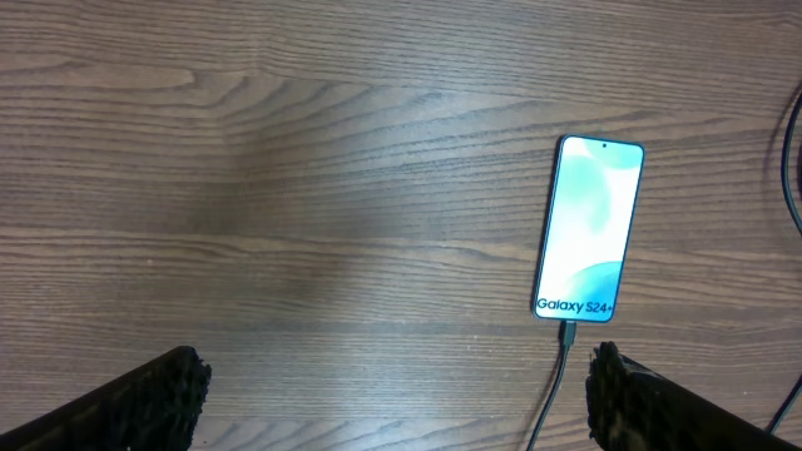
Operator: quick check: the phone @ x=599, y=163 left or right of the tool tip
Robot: right
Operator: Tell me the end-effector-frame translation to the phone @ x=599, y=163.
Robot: 16.4 centimetres to the right, 2.9 centimetres down and 25.5 centimetres forward
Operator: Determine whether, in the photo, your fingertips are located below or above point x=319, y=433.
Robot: above
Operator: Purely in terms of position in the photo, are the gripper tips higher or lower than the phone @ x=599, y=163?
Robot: lower
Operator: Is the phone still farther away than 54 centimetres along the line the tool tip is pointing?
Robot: no
